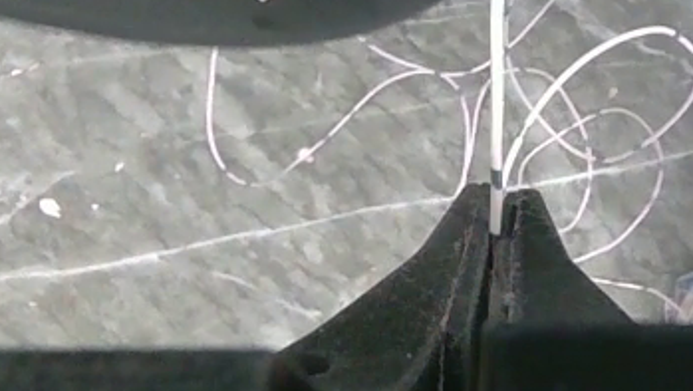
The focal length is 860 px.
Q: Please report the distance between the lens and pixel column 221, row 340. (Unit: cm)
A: roughly 37.4 cm
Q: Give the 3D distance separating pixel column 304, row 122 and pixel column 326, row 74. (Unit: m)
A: roughly 0.021 m
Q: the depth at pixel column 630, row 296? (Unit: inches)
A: roughly 14.9 in
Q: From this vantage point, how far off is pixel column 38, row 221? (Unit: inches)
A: roughly 14.1 in
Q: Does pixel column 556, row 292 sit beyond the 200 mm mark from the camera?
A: no
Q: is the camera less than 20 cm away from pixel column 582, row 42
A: no
